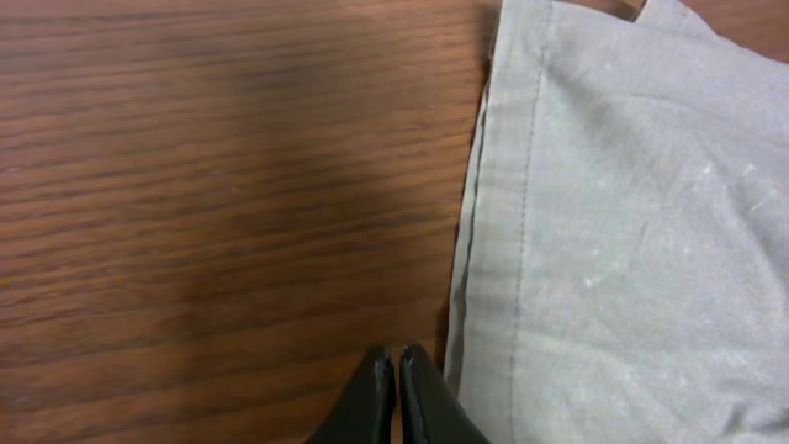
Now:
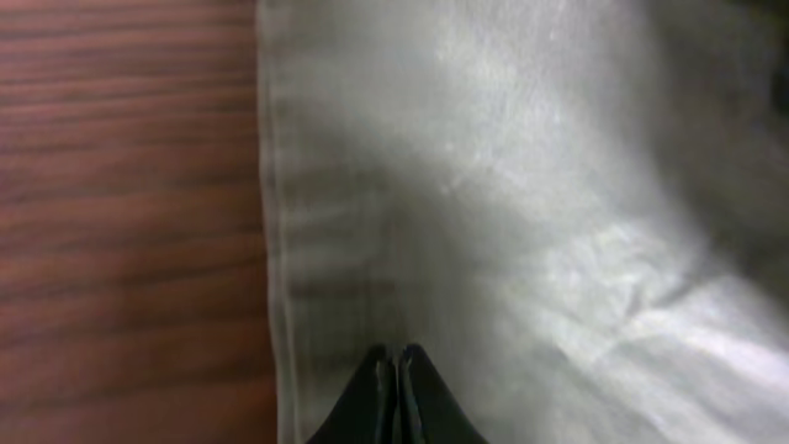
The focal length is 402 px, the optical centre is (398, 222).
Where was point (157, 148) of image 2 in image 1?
[282, 294]
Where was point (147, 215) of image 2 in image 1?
[277, 349]
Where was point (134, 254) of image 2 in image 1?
[269, 382]
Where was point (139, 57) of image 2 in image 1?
[266, 222]
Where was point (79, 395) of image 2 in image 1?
out of view
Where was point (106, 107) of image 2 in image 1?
[244, 264]
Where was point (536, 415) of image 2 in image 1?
out of view
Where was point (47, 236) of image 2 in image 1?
[205, 371]
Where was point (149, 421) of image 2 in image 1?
out of view
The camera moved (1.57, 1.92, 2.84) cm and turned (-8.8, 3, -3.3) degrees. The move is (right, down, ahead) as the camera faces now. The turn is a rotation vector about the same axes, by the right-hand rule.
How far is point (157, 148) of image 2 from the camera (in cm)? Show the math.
In image 1: (282, 294)
Lens distortion: small
With the camera's turn undone = (282, 294) rotated by (8.8, -3, 3.3) degrees = (258, 225)
Shift in x = 258 - 157 = 101 px
Pixels from centre = 258 - 398 = -140 px
Depth = (focal length · move right - pixels from centre · move ahead) / shift = (402 · 1.57 - (-140) · 2.84) / 101 = (631.14 - (-397.6)) / 101 = 1028.74 / 101 = 10.2 cm
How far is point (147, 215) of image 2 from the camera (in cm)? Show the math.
In image 1: (277, 349)
Lens distortion: small
With the camera's turn undone = (277, 349) rotated by (8.8, -3, 3.3) degrees = (253, 278)
Shift in x = 253 - 147 = 106 px
Pixels from centre = 253 - 398 = -145 px
Depth = (focal length · move right - pixels from centre · move ahead) / shift = (402 · 1.57 - (-145) · 2.84) / 106 = (631.14 - (-411.8)) / 106 = 1042.94 / 106 = 9.8 cm
